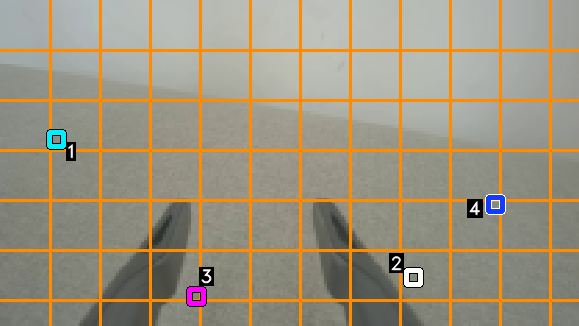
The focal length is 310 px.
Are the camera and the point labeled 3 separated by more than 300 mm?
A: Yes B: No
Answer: B
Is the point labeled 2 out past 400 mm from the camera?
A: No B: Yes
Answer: A
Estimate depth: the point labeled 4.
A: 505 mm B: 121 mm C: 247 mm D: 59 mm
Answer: C
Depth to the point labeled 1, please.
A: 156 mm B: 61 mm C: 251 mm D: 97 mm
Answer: C
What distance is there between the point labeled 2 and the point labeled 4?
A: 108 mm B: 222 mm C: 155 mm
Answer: A
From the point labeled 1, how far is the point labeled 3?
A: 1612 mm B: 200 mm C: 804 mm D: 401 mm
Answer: B
